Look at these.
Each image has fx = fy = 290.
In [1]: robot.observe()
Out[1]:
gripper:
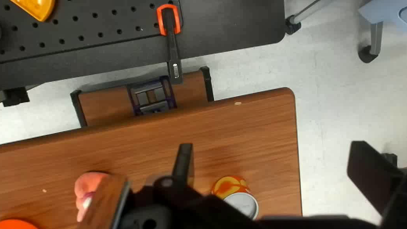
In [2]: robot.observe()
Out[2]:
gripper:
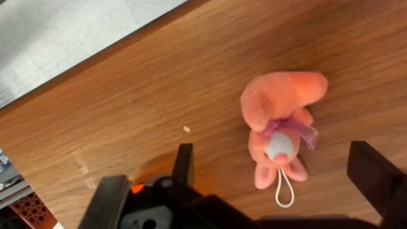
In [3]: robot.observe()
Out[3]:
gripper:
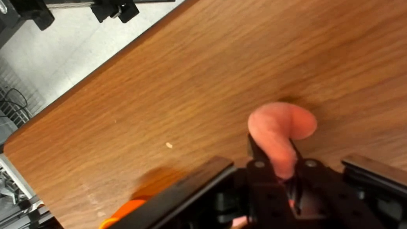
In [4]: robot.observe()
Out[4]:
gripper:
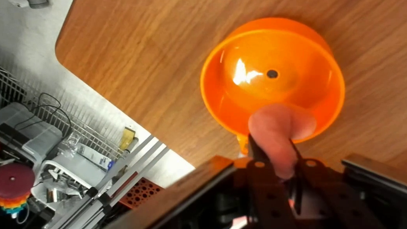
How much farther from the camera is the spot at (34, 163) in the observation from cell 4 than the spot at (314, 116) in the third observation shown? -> 990 millimeters
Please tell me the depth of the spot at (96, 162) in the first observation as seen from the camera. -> ~440 millimeters
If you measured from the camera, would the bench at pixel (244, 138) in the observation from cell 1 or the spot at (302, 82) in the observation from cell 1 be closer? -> The bench at pixel (244, 138) in the observation from cell 1
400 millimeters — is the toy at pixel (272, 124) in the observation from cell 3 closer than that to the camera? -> Yes
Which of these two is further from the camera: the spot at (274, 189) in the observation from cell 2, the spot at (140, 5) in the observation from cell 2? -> The spot at (140, 5) in the observation from cell 2
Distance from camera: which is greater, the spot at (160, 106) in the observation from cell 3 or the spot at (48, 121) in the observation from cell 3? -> The spot at (48, 121) in the observation from cell 3
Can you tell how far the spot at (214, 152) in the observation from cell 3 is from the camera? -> ~211 millimeters
